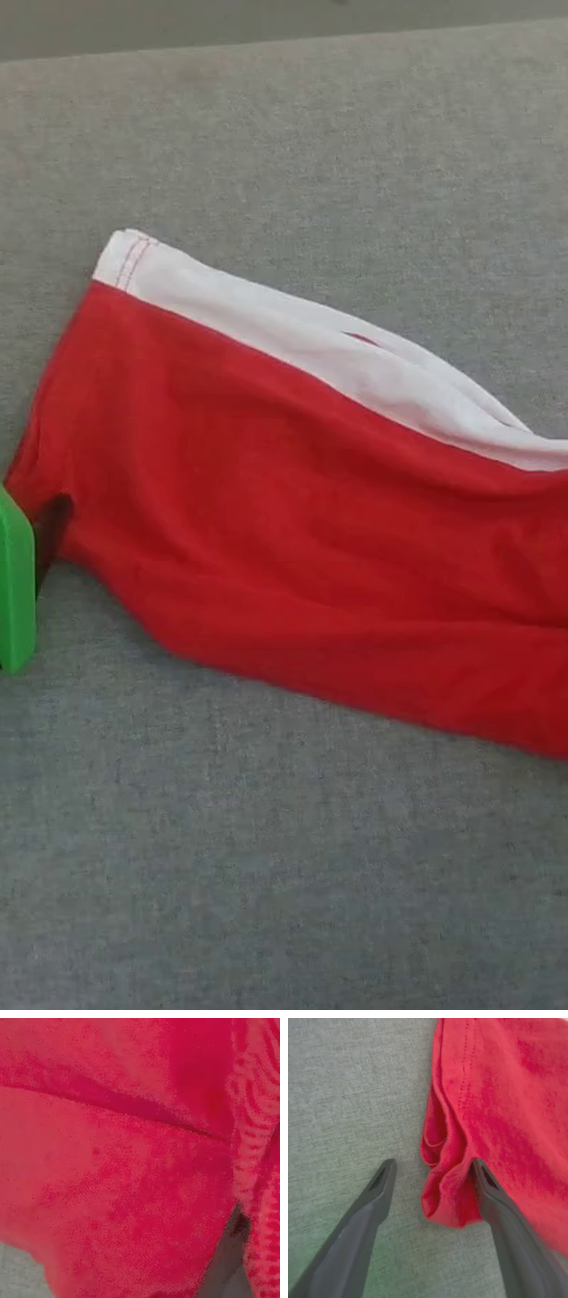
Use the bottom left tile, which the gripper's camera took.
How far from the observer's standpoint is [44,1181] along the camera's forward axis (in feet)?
0.445

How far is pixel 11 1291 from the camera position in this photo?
6.02 inches

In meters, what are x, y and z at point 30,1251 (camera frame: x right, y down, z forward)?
(-0.029, 0.026, 0.145)

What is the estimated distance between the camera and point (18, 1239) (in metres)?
0.146

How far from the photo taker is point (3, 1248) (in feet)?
0.508

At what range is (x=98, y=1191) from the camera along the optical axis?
12.6cm

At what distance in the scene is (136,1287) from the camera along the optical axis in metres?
0.121

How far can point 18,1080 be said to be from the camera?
150 mm

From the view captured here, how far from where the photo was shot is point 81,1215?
5.12 inches

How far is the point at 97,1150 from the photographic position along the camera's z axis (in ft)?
0.415
